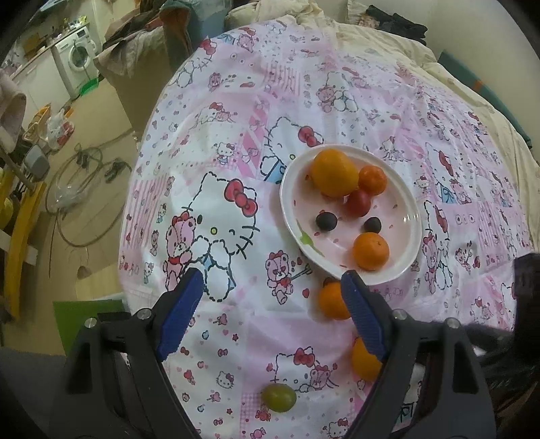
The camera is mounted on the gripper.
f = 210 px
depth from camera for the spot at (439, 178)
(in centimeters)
The depth is 29.7 cm.

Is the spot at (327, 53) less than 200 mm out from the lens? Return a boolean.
False

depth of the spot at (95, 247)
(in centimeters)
Approximately 65.0 cm.

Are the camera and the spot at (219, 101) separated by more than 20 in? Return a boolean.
False

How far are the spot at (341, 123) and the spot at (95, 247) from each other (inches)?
Estimated: 38.8 in.

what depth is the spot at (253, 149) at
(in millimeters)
Somewhere near 261 mm.

